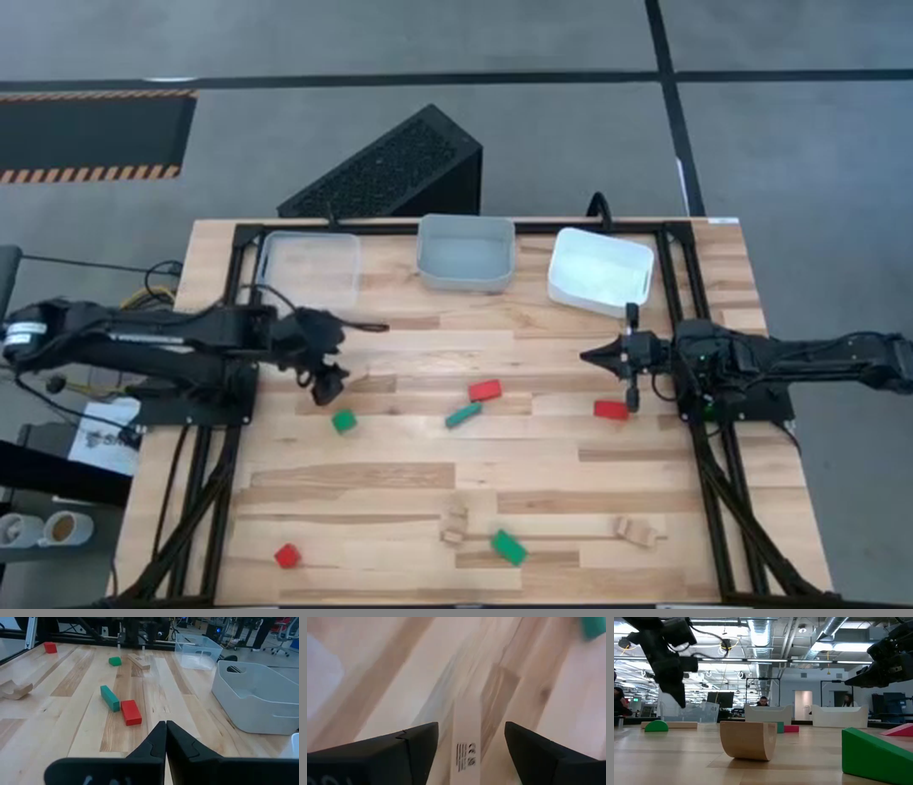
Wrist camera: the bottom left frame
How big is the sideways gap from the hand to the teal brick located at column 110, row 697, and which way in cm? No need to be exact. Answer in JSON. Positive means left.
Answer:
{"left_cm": 10}
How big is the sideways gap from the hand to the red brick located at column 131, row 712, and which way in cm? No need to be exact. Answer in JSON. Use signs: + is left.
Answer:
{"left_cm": 5}
